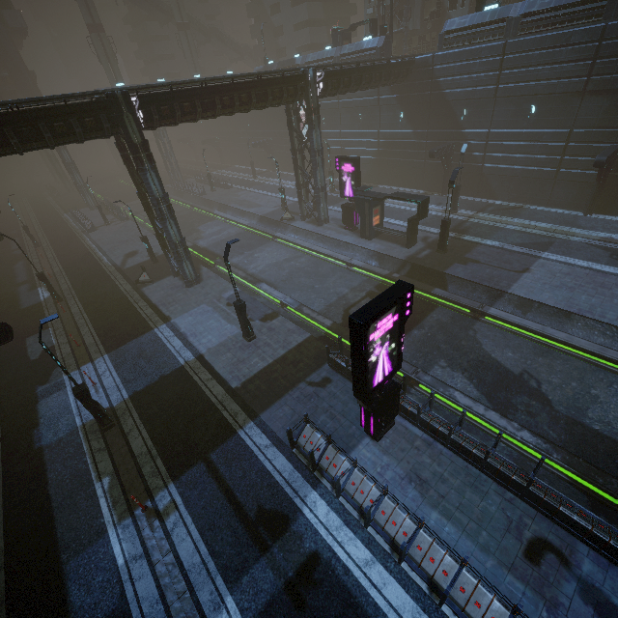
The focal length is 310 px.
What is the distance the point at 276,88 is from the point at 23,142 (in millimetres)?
15521

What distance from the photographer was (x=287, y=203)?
121ft

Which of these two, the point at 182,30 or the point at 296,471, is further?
the point at 182,30

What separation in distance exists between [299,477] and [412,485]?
383 centimetres

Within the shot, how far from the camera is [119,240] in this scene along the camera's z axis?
110ft

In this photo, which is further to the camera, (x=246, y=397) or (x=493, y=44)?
(x=493, y=44)

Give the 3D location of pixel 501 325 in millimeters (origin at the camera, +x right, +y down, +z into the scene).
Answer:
(10628, 932, 17047)

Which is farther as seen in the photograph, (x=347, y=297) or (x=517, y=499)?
(x=347, y=297)

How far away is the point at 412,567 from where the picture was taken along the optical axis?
8453 mm

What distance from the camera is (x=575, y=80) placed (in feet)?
72.3

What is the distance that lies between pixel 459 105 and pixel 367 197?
45.9ft

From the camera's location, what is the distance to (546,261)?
65.9 ft

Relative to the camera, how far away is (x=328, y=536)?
9.41m

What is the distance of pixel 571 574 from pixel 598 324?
1209cm

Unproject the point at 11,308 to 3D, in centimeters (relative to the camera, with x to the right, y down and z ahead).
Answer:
(-2306, -4, 2392)

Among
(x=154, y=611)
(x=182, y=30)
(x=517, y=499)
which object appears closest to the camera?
(x=154, y=611)

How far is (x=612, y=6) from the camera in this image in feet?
64.4

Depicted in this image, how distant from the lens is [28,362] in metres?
18.2

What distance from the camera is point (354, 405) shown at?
42.9ft

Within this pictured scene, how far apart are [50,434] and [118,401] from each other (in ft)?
9.28

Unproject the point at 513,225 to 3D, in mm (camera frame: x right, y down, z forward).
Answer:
(16451, -6728, 24891)

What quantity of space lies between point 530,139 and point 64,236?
49.5 meters

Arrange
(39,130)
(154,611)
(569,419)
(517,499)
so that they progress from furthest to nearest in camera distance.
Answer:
1. (39,130)
2. (569,419)
3. (517,499)
4. (154,611)
